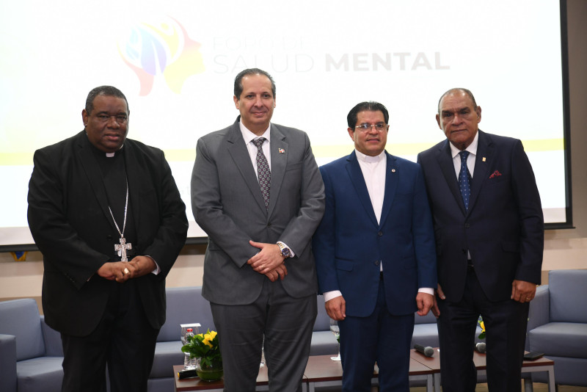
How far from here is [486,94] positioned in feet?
17.1

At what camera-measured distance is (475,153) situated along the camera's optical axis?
9.95 feet

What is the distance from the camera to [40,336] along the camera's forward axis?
462cm

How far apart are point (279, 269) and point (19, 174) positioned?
122 inches

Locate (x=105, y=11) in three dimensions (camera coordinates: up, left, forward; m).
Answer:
(1.52, 1.55, 4.85)

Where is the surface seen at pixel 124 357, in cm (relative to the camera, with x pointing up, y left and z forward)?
(-71, 75, 261)

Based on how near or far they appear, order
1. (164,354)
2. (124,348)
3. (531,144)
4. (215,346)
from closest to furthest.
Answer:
1. (124,348)
2. (215,346)
3. (164,354)
4. (531,144)

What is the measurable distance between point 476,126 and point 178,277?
3147mm

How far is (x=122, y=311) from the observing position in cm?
260

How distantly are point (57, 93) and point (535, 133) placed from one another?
4.09m

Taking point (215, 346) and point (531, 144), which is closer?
point (215, 346)

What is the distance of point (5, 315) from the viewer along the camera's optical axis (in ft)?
14.4

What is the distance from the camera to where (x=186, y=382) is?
360 centimetres

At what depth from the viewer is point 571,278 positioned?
509 centimetres

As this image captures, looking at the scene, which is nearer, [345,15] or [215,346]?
[215,346]

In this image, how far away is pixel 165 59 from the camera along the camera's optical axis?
4.95 meters

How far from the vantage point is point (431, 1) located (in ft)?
17.0

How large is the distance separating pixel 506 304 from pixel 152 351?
67.3 inches

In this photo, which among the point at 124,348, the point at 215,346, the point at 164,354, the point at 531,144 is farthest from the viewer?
the point at 531,144

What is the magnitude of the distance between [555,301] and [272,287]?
3457 mm

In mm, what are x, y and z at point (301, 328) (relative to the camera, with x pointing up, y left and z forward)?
(-600, -38, 2676)

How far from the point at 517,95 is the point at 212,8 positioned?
277 cm
